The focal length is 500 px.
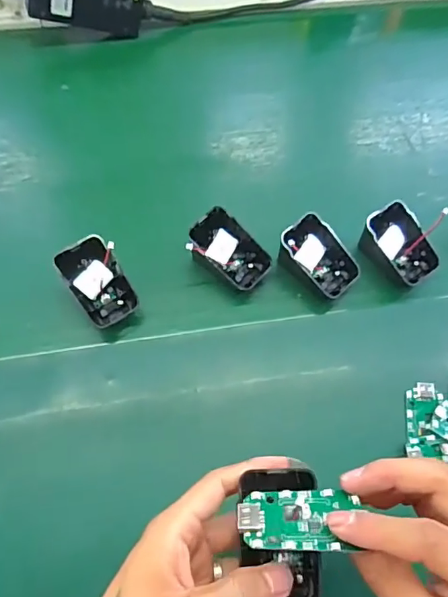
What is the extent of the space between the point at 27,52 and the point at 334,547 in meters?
0.665

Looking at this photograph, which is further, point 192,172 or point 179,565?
point 192,172

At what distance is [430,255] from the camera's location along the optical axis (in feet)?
1.431

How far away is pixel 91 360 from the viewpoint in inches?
15.11

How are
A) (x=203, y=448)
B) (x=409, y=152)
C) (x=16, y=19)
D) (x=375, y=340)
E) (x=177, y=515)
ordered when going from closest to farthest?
(x=177, y=515)
(x=203, y=448)
(x=375, y=340)
(x=409, y=152)
(x=16, y=19)

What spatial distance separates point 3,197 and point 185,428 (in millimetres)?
398

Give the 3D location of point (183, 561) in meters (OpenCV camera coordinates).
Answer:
(-0.020, 0.133, 0.237)

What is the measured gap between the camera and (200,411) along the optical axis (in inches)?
14.75

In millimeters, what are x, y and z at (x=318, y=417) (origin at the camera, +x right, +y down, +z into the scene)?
(74, 94, 378)

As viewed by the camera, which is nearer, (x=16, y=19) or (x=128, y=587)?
(x=128, y=587)

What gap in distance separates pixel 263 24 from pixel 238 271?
0.367 metres

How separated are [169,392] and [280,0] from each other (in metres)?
0.512

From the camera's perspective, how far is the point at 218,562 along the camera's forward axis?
27.6 centimetres

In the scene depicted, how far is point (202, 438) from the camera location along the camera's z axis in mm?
369

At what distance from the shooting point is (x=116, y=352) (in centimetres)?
38.6

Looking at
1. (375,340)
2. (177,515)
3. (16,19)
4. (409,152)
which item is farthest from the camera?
(16,19)

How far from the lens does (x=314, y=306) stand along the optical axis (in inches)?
17.27

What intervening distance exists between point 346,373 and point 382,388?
31 millimetres

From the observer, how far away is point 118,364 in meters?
0.385

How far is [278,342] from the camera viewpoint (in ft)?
1.309

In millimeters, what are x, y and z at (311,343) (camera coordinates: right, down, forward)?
(71, 39, 400)

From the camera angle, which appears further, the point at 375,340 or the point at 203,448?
the point at 375,340

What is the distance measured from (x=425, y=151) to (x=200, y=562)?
0.452m
